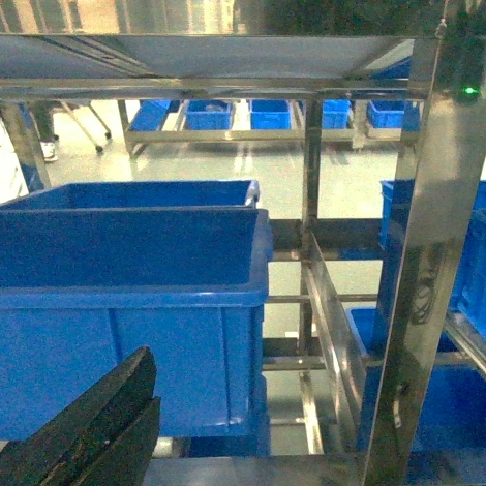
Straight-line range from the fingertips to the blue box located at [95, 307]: 31.6 cm.
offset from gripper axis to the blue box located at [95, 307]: Left 17.7 cm and down 15.0 cm.
